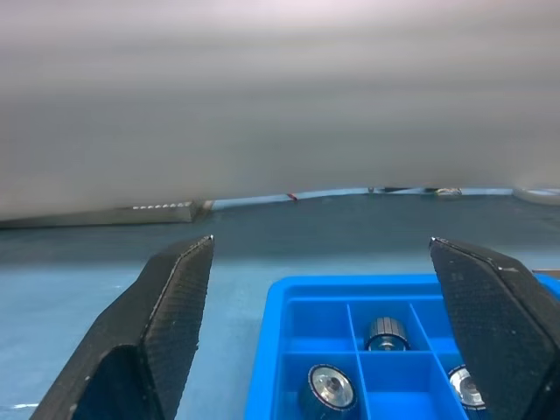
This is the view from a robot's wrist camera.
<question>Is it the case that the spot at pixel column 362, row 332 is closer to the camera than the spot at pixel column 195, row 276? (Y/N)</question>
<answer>N</answer>
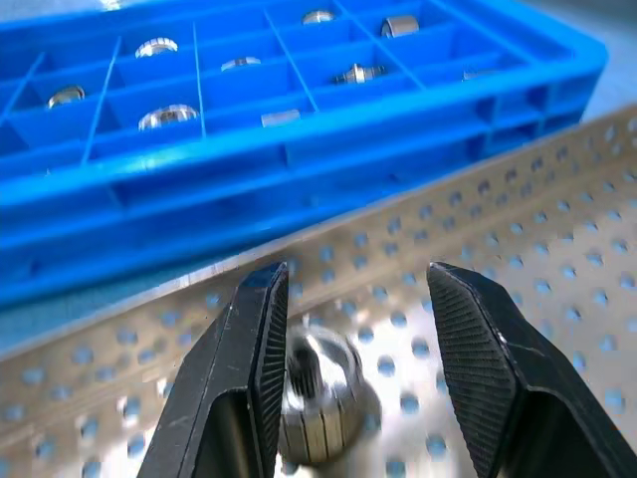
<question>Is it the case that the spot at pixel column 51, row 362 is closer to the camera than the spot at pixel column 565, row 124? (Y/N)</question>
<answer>Y</answer>
